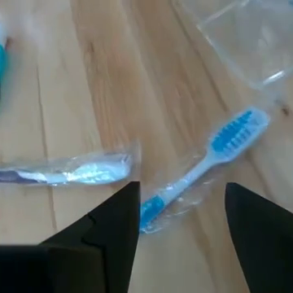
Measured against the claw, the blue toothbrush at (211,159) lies right.
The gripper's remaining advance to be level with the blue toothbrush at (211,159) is 0.026 m.
